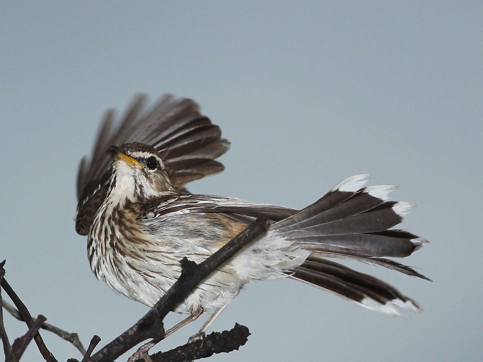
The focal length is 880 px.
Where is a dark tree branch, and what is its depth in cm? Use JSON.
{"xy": [114, 349], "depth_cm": 29.1}
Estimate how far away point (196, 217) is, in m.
0.403
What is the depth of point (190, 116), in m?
0.512
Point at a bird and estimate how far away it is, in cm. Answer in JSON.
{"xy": [201, 225], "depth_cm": 40.0}
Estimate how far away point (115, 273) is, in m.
0.415
